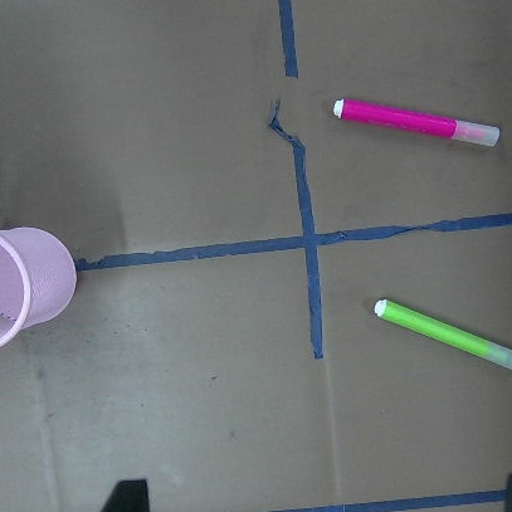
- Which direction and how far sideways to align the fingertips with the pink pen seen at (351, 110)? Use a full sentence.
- To line the gripper up with the pink pen seen at (351, 110), it needs to move 0.044 m right.
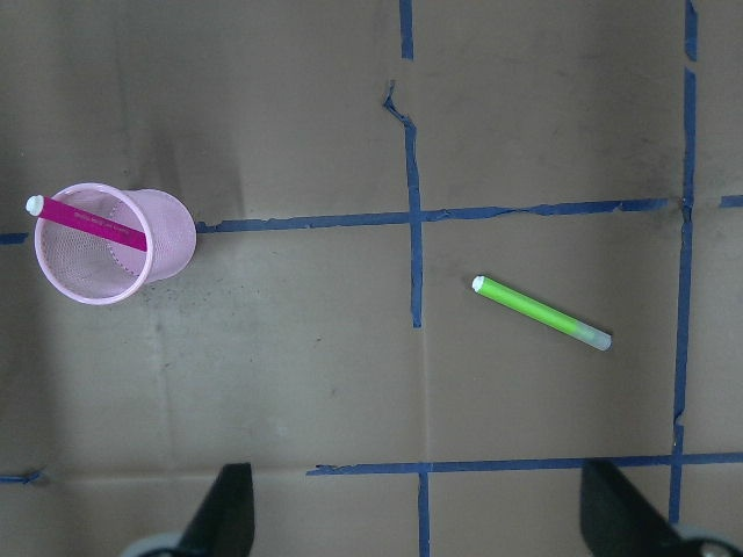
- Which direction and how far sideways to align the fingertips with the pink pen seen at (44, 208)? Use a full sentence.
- To line the gripper up with the pink pen seen at (44, 208), it needs to move 0.244 m left.
